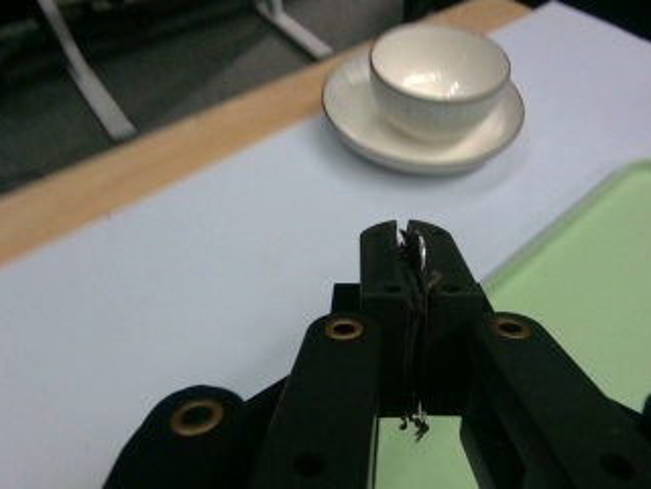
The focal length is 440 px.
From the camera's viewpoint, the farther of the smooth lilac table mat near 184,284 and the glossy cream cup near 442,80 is the glossy cream cup.
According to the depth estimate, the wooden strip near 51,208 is 15 inches from the camera.
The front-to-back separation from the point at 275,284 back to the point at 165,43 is 55 inches.
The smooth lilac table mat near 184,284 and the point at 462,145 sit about 10 inches from each other.
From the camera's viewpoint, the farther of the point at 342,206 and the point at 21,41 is the point at 21,41.
